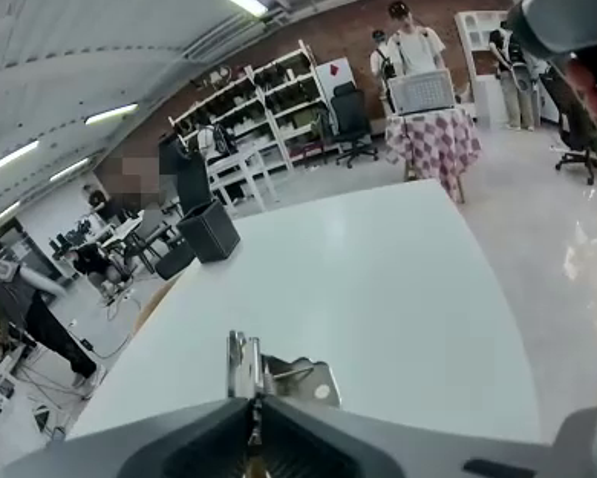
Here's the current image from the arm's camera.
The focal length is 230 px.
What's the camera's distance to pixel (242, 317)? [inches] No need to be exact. 13 inches.
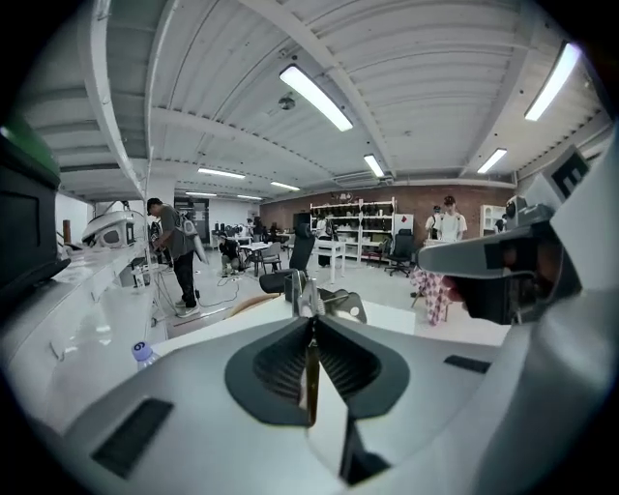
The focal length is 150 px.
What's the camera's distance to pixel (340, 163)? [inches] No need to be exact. 133 inches.
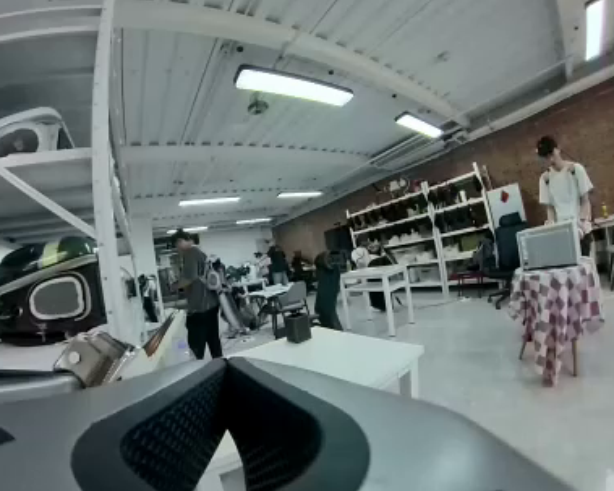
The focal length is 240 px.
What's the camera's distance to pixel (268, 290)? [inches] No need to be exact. 146 inches.
